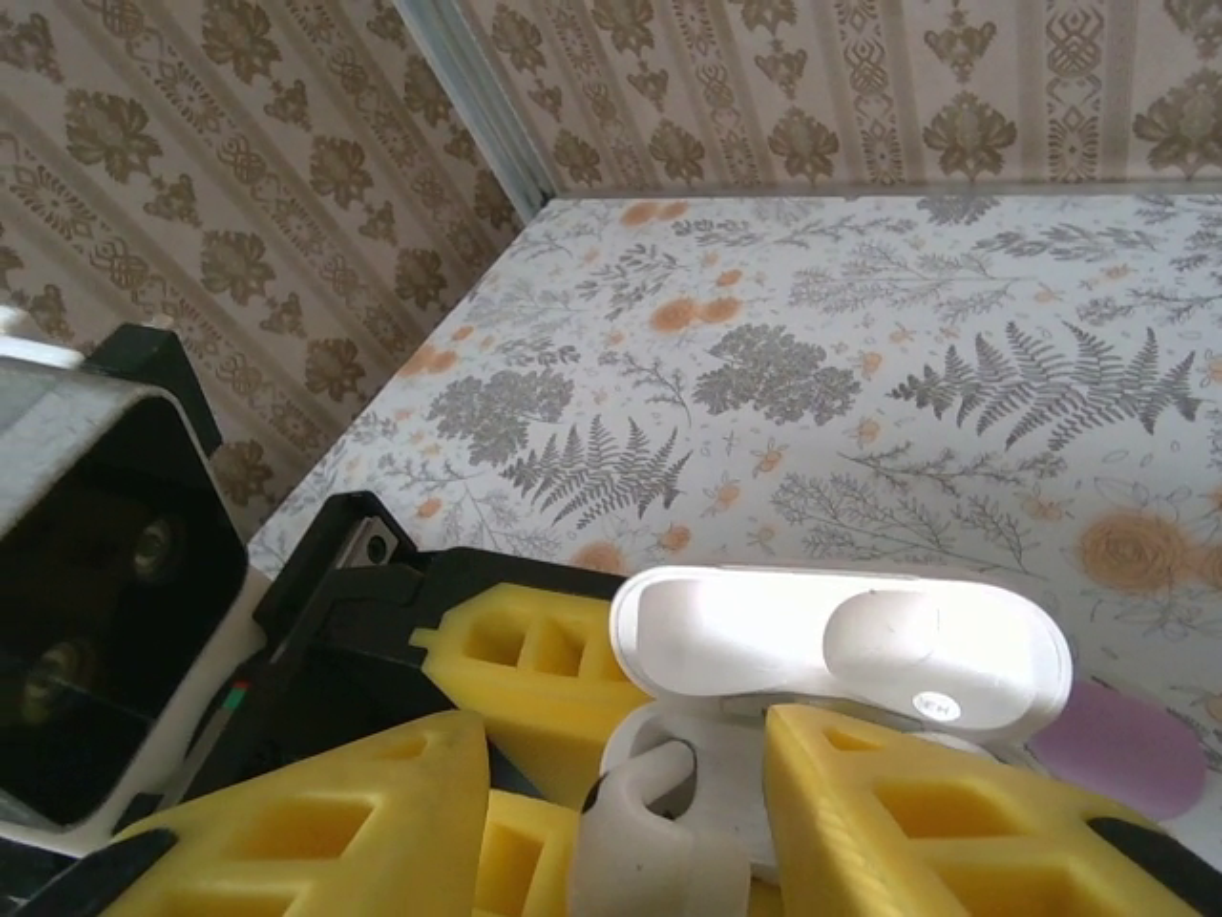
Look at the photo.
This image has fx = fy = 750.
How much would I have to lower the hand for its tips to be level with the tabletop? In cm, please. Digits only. 27.9
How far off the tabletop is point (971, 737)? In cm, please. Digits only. 25.8
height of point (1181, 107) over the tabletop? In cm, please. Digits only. 3.4
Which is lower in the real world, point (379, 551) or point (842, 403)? point (842, 403)
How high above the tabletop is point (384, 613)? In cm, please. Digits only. 26.6
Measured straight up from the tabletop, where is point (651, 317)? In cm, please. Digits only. 0.0
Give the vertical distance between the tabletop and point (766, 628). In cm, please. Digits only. 26.9
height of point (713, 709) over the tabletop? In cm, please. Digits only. 26.3
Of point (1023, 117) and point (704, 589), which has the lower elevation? point (1023, 117)
